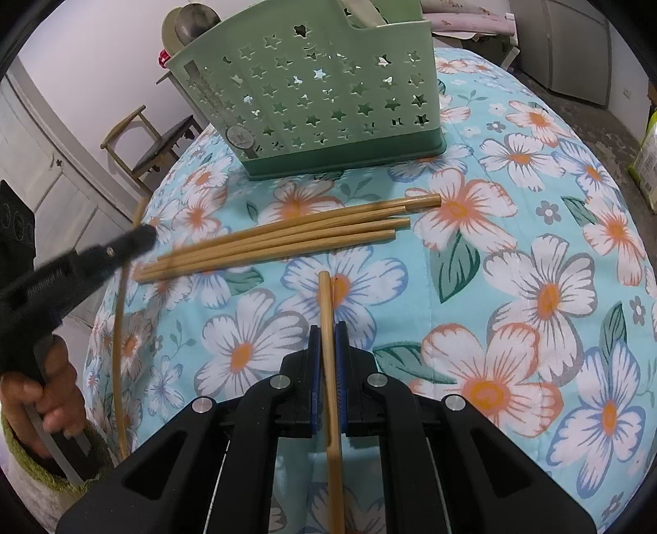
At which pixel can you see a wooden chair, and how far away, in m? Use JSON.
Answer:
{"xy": [158, 137], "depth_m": 1.204}

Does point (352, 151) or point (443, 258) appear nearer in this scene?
point (443, 258)

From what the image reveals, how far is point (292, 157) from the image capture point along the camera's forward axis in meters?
0.19

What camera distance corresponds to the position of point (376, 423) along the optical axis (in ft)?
0.21

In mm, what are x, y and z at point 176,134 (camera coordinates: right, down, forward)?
(-801, -735, 1040)

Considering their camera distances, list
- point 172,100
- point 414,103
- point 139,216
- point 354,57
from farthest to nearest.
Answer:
point 172,100 > point 139,216 > point 414,103 > point 354,57

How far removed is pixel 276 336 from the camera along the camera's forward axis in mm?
127

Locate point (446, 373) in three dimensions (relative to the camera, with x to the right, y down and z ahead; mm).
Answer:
(51, 42, 91)

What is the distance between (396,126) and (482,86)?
14.7 centimetres

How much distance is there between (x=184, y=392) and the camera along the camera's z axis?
0.418 feet

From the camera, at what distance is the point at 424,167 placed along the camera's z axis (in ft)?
0.50

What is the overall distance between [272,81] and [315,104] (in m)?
0.03

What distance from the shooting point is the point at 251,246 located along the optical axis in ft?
0.52

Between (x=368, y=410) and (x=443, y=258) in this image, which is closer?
(x=368, y=410)

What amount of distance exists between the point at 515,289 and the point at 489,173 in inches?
3.23

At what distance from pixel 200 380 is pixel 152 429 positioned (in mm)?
67

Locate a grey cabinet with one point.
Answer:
[575, 44]

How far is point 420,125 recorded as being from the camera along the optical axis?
14.5cm

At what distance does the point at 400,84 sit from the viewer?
119mm

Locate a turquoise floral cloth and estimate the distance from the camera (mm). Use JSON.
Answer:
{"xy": [513, 255], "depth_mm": 102}
